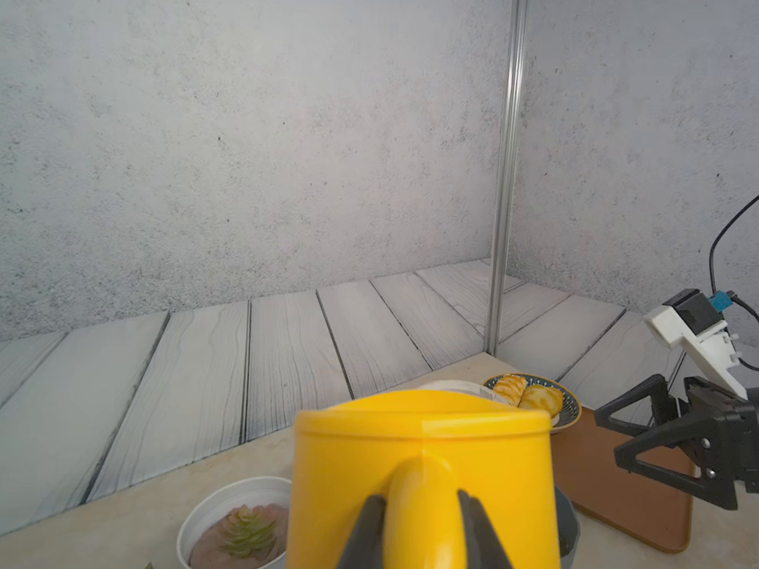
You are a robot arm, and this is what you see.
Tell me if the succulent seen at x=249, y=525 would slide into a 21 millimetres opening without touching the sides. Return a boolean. false
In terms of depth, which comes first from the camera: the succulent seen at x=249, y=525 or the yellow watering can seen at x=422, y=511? the yellow watering can
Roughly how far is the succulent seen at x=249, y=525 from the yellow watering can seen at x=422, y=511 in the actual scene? 0.418 metres
